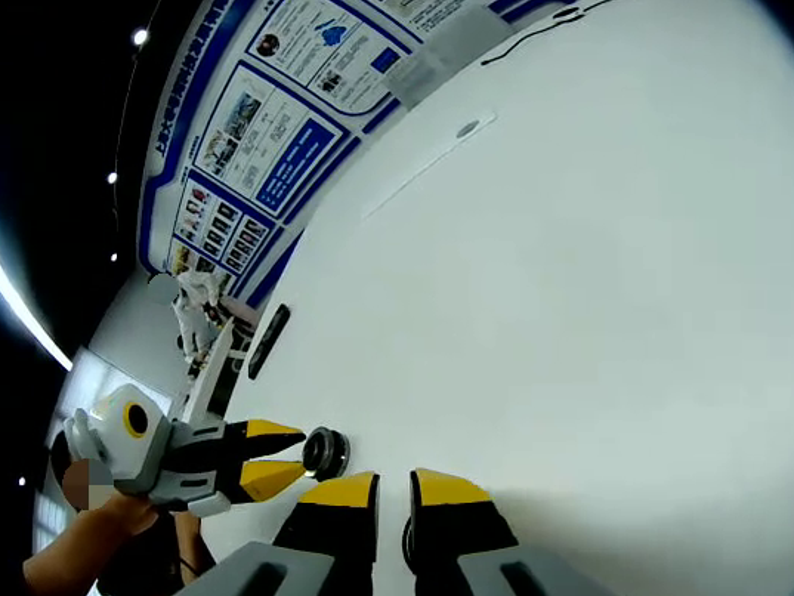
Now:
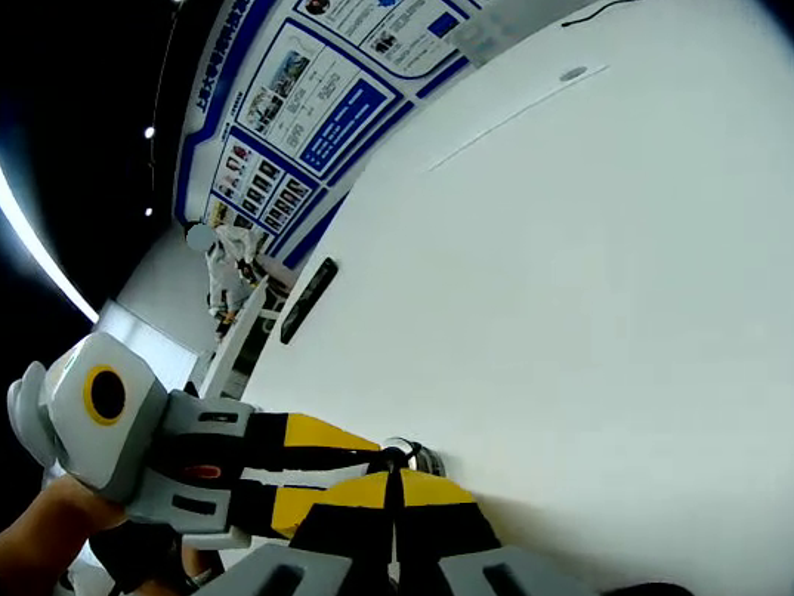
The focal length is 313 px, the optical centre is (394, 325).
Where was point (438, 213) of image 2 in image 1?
[359, 266]
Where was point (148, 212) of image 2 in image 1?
[113, 257]
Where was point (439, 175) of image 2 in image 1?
[364, 230]
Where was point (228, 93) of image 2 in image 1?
[185, 137]
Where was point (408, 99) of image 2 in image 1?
[355, 135]
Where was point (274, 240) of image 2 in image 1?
[236, 280]
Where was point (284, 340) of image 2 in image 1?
[252, 376]
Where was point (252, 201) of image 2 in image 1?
[212, 243]
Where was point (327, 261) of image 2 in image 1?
[281, 306]
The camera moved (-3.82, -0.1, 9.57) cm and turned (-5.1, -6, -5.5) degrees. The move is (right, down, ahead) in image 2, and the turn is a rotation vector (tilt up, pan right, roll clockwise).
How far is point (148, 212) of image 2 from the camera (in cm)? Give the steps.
Match in image 1: (113, 257)
Lens distortion: too large to triangulate
Estimated depth ≈ 286.3 cm
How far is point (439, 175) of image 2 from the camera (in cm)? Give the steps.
Match in image 1: (364, 230)
Lens distortion: too large to triangulate
Estimated depth ≈ 35.7 cm
